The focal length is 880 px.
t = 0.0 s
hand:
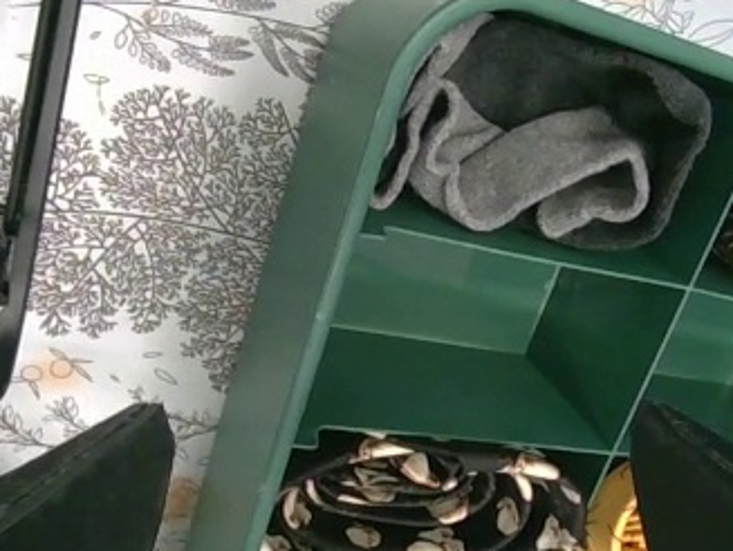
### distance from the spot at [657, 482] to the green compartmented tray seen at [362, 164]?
3.8 in

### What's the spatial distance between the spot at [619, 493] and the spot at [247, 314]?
Roughly 5.4 in in a straight line.

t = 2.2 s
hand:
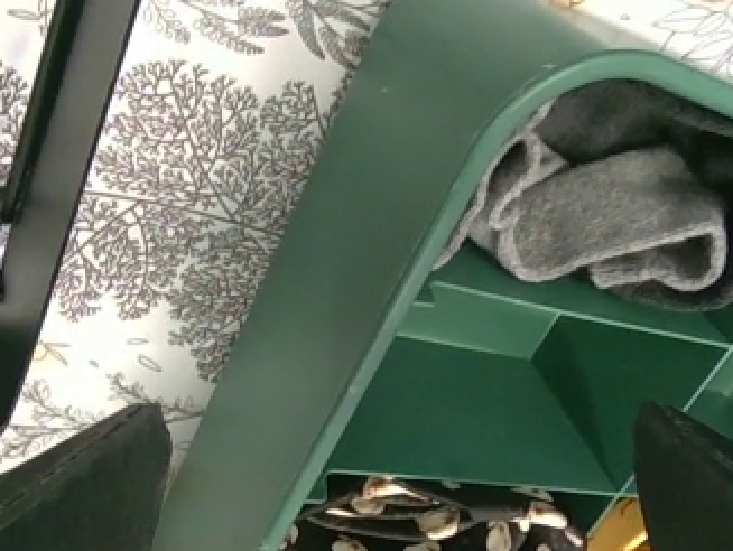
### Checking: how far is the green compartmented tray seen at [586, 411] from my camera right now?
11.2 in or so.

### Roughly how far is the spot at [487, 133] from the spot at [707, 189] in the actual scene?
Close to 3.1 in.

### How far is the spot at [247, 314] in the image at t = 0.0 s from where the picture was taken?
It's about 11.7 in away.

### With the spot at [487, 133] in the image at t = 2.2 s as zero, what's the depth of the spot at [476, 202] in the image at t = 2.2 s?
1.0 in farther.

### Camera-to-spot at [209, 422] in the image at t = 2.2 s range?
Around 10.7 in.

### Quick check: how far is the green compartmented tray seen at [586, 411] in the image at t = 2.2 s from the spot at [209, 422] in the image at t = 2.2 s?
Roughly 4.7 in in a straight line.

